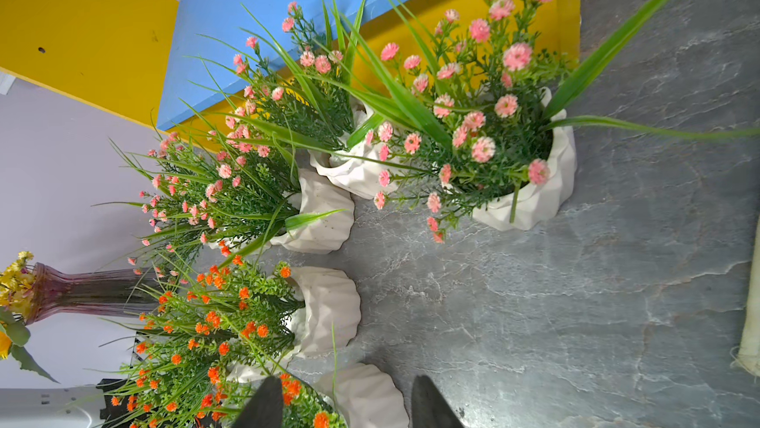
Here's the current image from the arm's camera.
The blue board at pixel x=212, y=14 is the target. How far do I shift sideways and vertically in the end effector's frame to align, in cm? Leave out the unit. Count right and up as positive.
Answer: (-16.4, 14.5)
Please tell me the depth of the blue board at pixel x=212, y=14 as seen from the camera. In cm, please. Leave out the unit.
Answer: 35.6
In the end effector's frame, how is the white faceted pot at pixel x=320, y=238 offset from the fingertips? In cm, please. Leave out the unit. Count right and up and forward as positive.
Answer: (-2.9, -6.8, 22.6)
